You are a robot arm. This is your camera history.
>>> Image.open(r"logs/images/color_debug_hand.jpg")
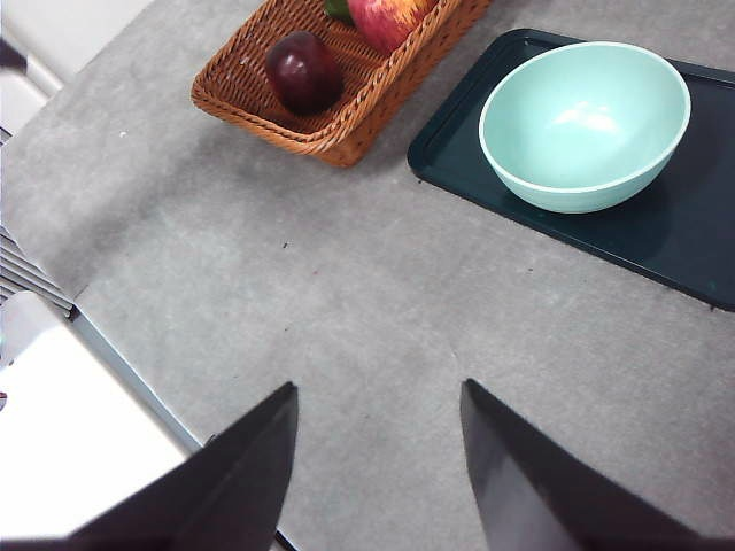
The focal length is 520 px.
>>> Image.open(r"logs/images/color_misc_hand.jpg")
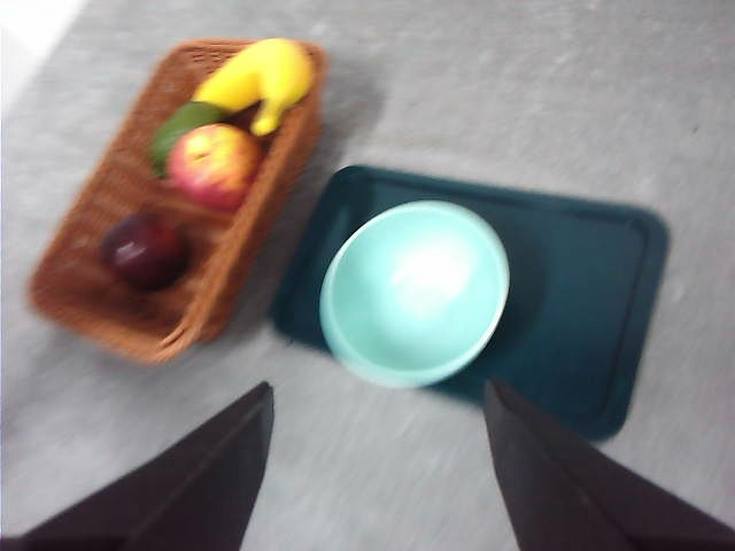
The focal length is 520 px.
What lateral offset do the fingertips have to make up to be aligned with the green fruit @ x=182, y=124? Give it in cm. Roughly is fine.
I'd say 17cm left.
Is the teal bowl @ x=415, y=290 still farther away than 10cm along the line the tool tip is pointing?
yes
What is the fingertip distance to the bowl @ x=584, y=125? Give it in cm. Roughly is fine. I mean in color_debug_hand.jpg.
The gap is 32cm.
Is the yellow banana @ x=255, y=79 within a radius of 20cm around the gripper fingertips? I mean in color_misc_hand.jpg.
no
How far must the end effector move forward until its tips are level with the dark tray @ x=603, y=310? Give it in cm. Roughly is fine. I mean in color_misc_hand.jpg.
20cm ahead.
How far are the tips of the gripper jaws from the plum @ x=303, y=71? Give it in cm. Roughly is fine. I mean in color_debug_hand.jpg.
I'd put it at 38cm.
